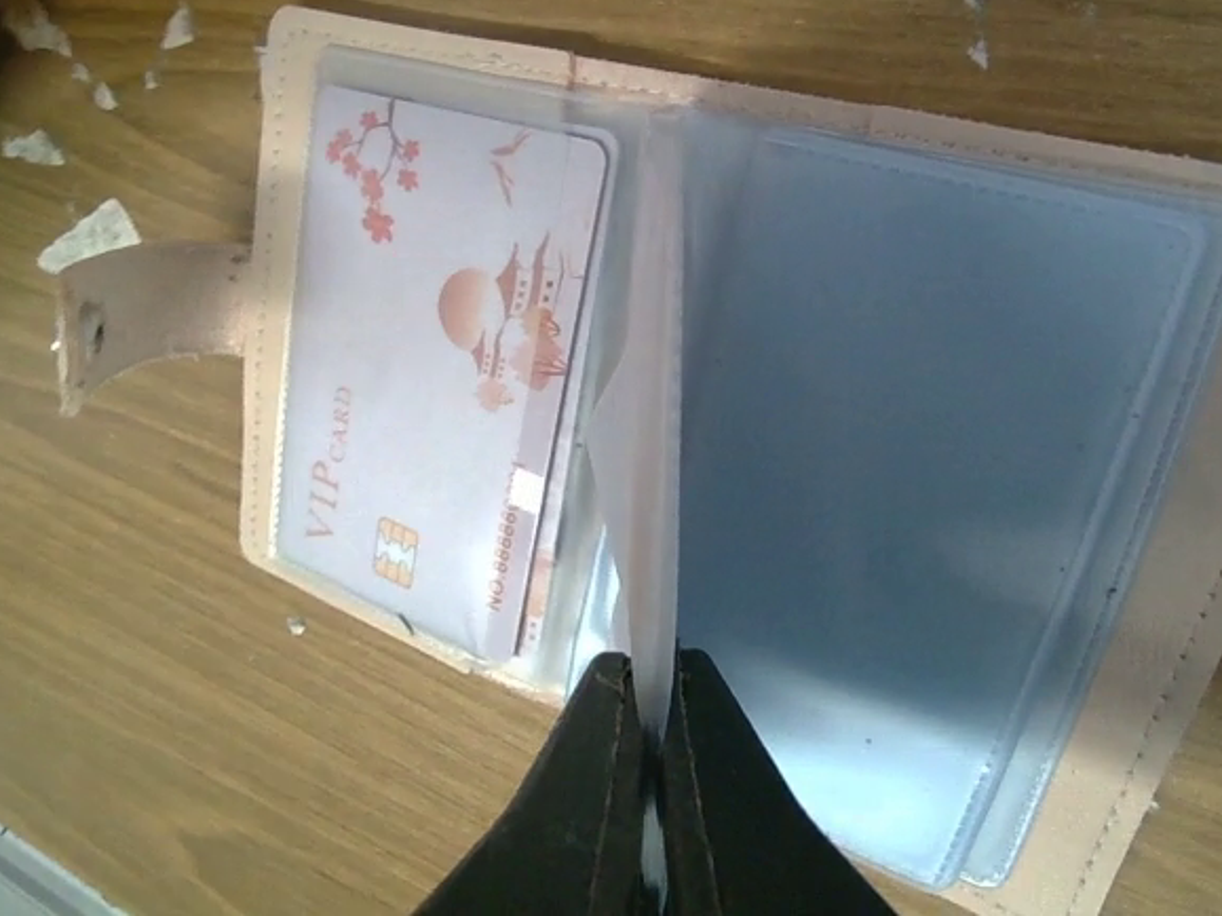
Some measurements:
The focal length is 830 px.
1. Which direction, left or right in the image, do you nudge the white credit card near (446, 241) to move it farther from the white scrap near (108, 229)?
right
2. Approaching the white credit card near (446, 241) to sweep it apart from the white scrap near (108, 229): come at it from the right or left, in camera terms?
left
3. Going by the picture, should the card holder near (921, 425) be shifted left or right to make it more off-centre?
right
